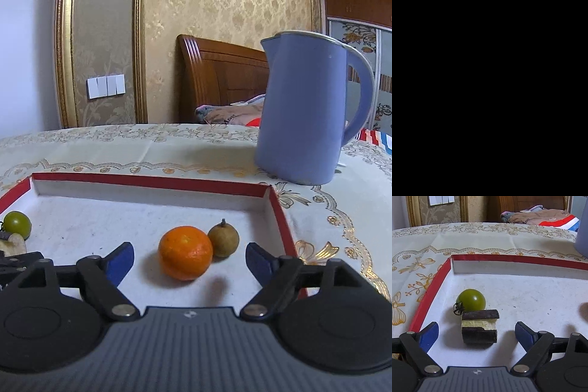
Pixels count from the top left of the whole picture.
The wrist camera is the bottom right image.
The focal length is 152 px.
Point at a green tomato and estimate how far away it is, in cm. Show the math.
Position in the image: (471, 300)
Opposite edges: (455, 302), (484, 298)
Size in pixels = sqrt((484 - 455)**2 + (302 - 298)**2) = 29 px
Real size ~ 3.3 cm
Distance = focal length * real size / size in pixels = 152 * 3.3 / 29 = 17.3 cm
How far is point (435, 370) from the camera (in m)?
0.059
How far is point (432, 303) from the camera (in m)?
0.176
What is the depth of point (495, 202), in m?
1.032
